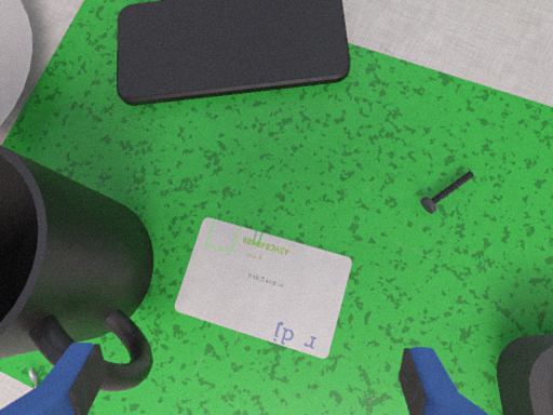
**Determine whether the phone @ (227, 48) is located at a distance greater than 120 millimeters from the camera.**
Yes.

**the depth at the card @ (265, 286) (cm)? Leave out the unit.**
21.3

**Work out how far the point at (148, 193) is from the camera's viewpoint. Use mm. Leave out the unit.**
231

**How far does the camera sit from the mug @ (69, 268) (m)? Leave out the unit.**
0.144

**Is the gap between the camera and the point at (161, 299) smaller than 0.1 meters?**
No.

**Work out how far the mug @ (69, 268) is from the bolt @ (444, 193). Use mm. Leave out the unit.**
181

